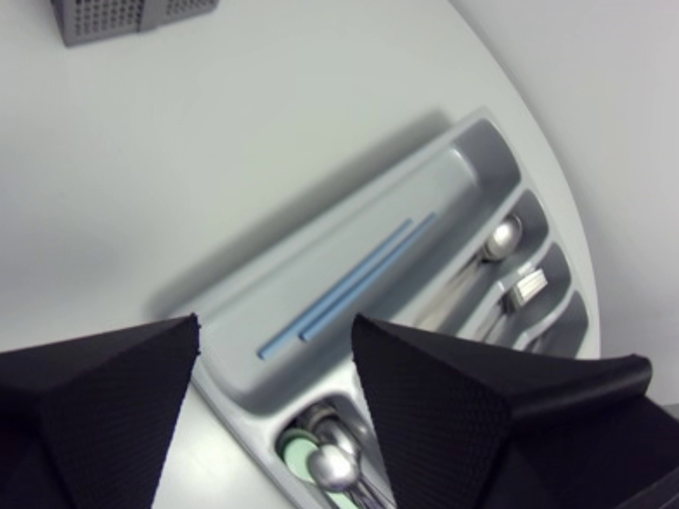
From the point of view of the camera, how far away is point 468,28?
527 mm

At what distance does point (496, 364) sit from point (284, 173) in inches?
9.95

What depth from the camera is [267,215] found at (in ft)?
0.921

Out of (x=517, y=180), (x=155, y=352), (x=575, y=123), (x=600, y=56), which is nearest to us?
(x=155, y=352)

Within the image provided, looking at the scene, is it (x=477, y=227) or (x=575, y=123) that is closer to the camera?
(x=477, y=227)

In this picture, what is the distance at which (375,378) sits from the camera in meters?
0.106

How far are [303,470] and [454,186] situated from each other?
0.301 meters

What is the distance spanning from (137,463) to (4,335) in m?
0.182

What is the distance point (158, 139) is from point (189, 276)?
0.101 m

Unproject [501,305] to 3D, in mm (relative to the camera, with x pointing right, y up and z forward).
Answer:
(172, -55, 390)

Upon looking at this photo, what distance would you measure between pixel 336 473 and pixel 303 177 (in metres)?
0.222

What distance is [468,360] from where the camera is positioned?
2.77 inches

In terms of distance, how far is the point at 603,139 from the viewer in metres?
0.501

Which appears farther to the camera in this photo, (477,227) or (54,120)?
(477,227)

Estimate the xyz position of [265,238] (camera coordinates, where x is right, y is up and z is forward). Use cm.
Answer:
(-5.2, 1.2, 27.6)

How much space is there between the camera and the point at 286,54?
1.068 feet

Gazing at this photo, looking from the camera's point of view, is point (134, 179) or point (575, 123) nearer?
point (134, 179)

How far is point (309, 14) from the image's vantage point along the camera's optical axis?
0.355 meters

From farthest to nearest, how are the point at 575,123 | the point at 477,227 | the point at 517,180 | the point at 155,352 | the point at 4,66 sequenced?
the point at 575,123
the point at 517,180
the point at 477,227
the point at 4,66
the point at 155,352

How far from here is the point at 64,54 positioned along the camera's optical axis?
0.220m

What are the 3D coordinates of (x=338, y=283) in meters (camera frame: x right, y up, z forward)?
(0.000, -0.021, 0.296)

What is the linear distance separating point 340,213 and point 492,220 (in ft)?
0.498

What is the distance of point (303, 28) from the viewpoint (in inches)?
13.62
